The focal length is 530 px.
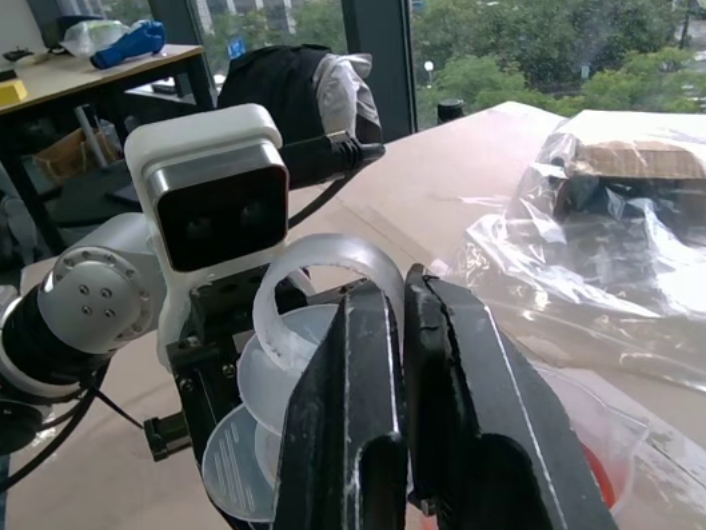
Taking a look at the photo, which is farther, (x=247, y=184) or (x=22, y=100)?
(x=22, y=100)

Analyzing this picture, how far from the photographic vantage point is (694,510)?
0.929 ft

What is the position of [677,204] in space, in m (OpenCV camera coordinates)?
(0.275, -0.051, 0.453)

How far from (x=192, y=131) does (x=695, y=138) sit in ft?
1.608

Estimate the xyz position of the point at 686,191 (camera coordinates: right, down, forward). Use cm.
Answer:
(28.3, -6.2, 45.3)

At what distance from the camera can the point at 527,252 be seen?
0.459 metres

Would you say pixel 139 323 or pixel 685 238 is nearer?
pixel 139 323

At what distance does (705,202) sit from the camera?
445 millimetres

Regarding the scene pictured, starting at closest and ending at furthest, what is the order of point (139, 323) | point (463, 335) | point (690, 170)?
point (463, 335) < point (139, 323) < point (690, 170)

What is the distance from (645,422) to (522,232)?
0.195 metres

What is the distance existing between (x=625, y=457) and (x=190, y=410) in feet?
0.870

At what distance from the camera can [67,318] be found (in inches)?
10.16

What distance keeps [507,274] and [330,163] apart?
0.293 m

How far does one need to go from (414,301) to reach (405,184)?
1.847 feet

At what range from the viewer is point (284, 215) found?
0.593 feet

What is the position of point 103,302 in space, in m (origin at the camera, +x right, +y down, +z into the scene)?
(-0.121, 0.018, 0.252)

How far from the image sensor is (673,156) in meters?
0.470

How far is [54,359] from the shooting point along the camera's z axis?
0.277 meters

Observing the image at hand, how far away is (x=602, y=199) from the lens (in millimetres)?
474

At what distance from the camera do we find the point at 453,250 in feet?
1.631

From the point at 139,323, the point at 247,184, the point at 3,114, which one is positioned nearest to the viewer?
the point at 247,184

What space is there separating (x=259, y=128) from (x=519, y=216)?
37.7 cm

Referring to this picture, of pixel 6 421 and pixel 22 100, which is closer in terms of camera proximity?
pixel 6 421
